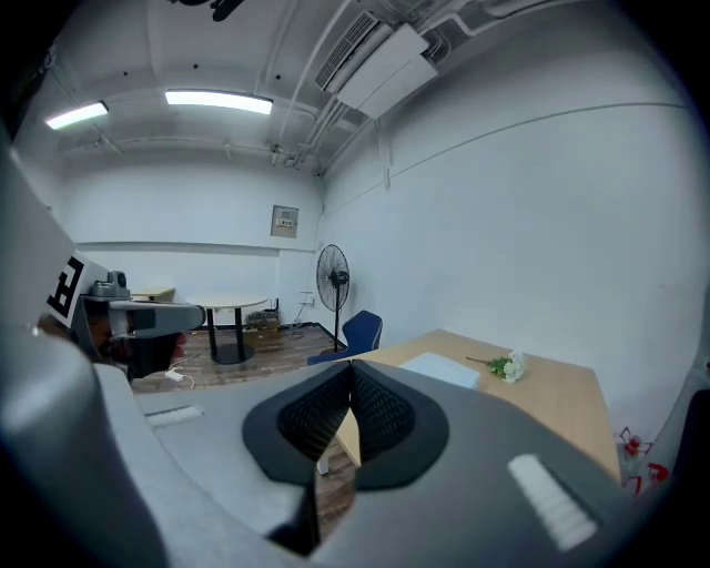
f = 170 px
Prompt: Compare the spot at (363, 165) with the blue chair: which one is closer to the camera?
Response: blue chair

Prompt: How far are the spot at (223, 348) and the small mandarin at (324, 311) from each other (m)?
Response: not in view

Prompt: Distance of the pale folder from the lens (m)?
Response: 0.51

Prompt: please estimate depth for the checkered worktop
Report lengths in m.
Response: checkered worktop not visible

